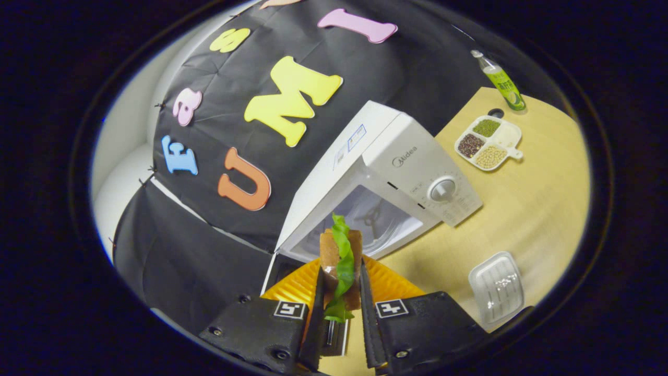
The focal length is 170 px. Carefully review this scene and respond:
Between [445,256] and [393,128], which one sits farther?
[445,256]

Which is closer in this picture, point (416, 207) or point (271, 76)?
point (416, 207)

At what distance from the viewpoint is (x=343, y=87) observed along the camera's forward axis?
484 mm

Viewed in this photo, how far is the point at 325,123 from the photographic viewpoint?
569 millimetres

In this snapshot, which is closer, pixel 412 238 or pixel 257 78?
pixel 412 238

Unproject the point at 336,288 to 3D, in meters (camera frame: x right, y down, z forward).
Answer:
(0.000, 0.079, 0.101)

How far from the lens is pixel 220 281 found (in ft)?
2.05

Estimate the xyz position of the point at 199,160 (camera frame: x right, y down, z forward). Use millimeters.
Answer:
(-737, -188, 656)

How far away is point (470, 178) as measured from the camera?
283 millimetres

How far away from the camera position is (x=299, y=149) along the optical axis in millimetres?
629

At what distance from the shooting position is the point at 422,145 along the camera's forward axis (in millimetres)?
159

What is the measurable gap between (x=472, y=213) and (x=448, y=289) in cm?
17.0

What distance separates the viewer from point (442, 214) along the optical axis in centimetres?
23.8

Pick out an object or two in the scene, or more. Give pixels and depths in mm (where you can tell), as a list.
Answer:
- green bottle (501, 81)
- white microwave (402, 177): 191 mm
- sandwich (340, 261): 113 mm
- small white tray (496, 287)

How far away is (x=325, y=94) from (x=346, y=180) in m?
0.47

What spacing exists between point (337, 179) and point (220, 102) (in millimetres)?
714

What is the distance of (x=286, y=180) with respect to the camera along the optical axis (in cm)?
71.3

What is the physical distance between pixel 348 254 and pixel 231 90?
2.618ft
